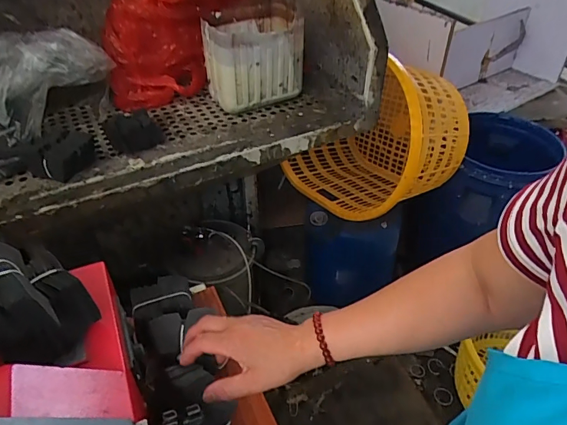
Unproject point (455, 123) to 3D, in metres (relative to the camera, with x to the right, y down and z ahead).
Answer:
(0.457, -0.238, 1.143)

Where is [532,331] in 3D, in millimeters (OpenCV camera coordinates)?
(137, 65, 236)

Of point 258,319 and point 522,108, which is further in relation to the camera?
point 522,108

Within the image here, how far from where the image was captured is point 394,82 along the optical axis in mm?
1259

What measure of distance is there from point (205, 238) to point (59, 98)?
504mm

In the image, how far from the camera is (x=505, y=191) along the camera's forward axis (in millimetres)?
1189

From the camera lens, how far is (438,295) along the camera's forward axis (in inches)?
16.30

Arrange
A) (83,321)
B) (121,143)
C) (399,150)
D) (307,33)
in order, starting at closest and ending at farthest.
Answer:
1. (83,321)
2. (121,143)
3. (307,33)
4. (399,150)

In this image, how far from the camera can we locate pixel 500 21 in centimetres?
153.2

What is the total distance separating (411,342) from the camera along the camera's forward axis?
42.9 centimetres

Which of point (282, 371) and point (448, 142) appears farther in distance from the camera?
point (448, 142)

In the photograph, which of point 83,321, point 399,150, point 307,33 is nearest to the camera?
point 83,321

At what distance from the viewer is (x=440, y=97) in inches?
43.37

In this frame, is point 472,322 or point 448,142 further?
point 448,142

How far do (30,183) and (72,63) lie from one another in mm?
229

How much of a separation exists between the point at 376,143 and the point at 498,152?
14.68 inches

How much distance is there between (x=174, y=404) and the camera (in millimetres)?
474

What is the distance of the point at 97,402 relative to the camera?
35.7cm

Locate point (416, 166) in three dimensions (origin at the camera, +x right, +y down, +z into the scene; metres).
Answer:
(0.336, -0.116, 1.081)

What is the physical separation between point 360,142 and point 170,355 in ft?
3.716

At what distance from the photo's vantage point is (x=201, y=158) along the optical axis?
0.817m

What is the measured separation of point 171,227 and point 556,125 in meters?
1.420

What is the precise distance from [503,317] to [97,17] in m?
0.987
